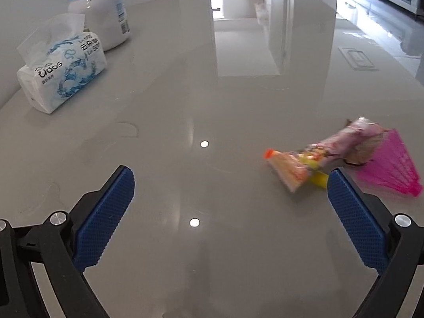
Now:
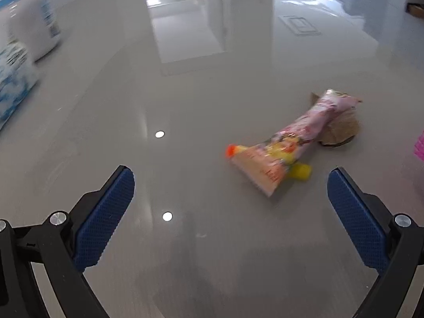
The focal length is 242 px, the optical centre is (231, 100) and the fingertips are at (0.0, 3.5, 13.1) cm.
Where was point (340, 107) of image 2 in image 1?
[367, 132]
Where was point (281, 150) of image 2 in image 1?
[309, 158]
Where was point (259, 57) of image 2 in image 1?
[313, 82]
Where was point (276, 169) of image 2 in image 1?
[302, 172]
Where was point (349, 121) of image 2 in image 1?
[374, 147]
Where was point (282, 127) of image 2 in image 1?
[315, 142]
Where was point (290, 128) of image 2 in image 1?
[320, 143]
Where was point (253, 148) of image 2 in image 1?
[287, 153]
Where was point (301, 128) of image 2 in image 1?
[329, 143]
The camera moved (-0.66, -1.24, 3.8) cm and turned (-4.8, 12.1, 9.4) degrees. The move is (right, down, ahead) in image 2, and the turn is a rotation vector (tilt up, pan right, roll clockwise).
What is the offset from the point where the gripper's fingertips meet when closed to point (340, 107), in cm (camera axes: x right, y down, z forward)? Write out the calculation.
Match in image 1: (367, 132)
Lens distortion: too large to triangulate
Estimated depth ≈ 20.1 cm
Right of the camera ≈ 9.8 cm
Down from the camera ≈ 0.6 cm
From the fingertips = (right, down, depth) − fingertips = (9.8, 0.6, 20.1) − (0.0, 3.5, 13.1) = (9.8, -2.9, 7.0) cm
Would the fingertips close on that exact spot? no
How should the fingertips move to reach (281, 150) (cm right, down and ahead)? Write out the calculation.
Match in image 1: (309, 158)
Lens distortion: small
With the camera's turn undone = (309, 158) rotated by (4.8, -12.1, -9.4) degrees = (261, 126)
Parallax in y = 126 − 150 = -24 px
Pixels from centre = 126 − 100 = 26 px
Depth = (focal length × move down − pixels from centre × move ahead) / parallax = (242 × (-1.24) − 26 × 3.8) / (-24) = (-300.08 − 98.8) / (-24) = -398.88 / (-24) = 16.6 cm
Right of the camera = (x − centre x) × depth / focal length = (281 − 231) × 16.6 / 242 = 3.4 cm
Down from the camera = (y − centre y) × depth / focal length = (150 − 100) × 16.6 / 242 = 3.4 cm
From the fingertips = (right, down, depth) − fingertips = (3.4, 3.4, 16.6) − (0.0, 3.5, 13.1) = (3.4, -0.1, 3.5) cm
Would the fingertips close on that exact spot? no
